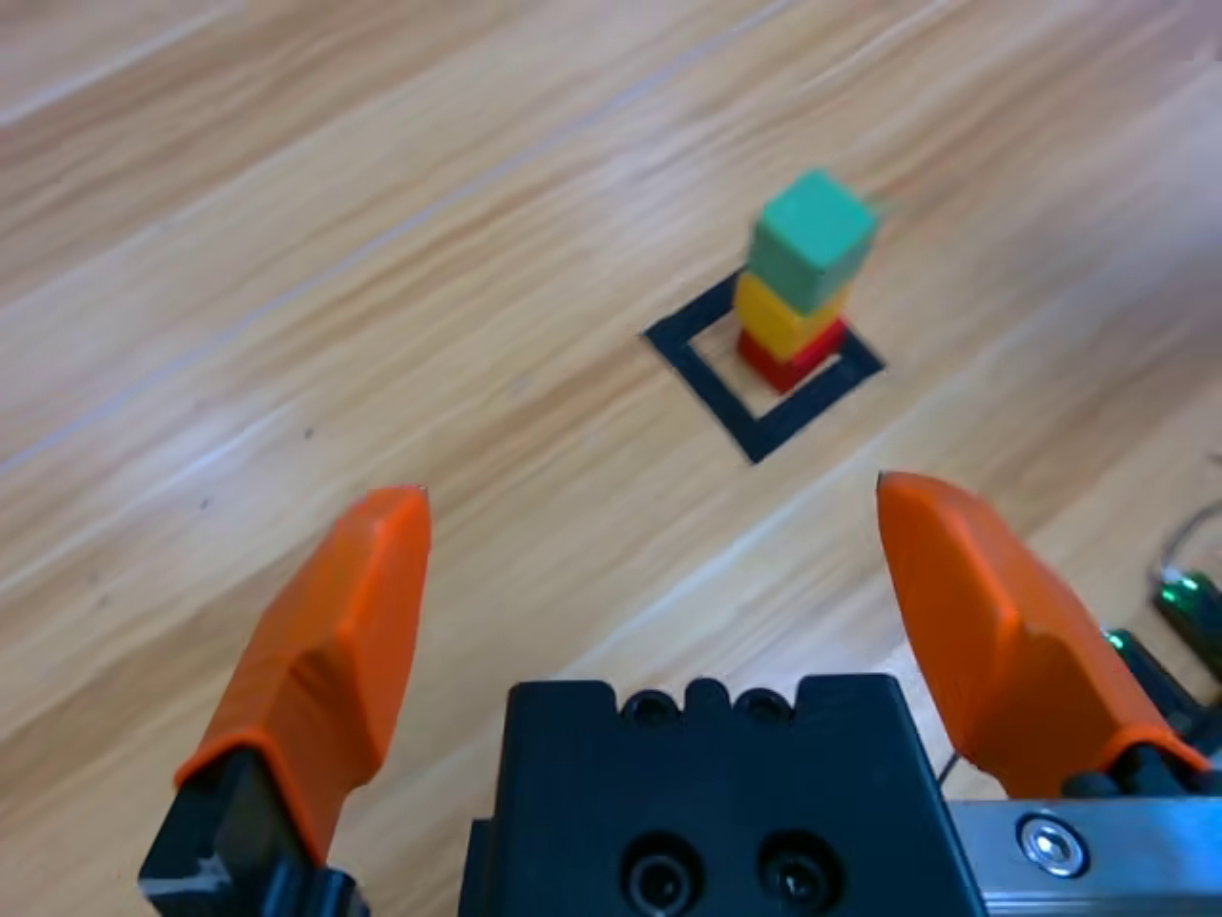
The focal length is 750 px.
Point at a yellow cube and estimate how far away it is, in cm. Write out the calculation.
Position in the image: (783, 333)
Edge pixels: (736, 312), (829, 324)
Span in pixels = √((829 − 736)² + (324 − 312)²) = 94 px
Physical span ≈ 4.7 cm
Depth = focal length × physical span / span in pixels = 750 × 4.7 / 94 = 37.5 cm
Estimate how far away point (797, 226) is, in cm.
32.6
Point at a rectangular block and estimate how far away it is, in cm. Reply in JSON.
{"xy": [783, 373], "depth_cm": 40.4}
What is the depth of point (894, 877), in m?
0.062
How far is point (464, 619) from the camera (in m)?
0.390
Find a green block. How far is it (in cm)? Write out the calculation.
Position in the image: (812, 237)
Edge pixels: (768, 286), (852, 194)
Span in pixels = √((852 − 768)² + (286 − 194)²) = 125 px
Physical span ≈ 5.3 cm
Depth = focal length × physical span / span in pixels = 750 × 5.3 / 125 = 31.8 cm
